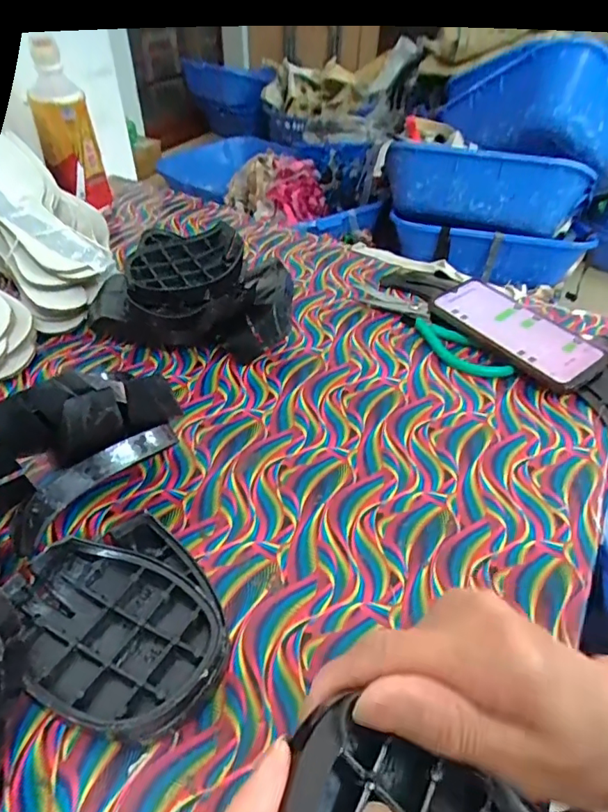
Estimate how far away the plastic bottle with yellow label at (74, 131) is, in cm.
64.8
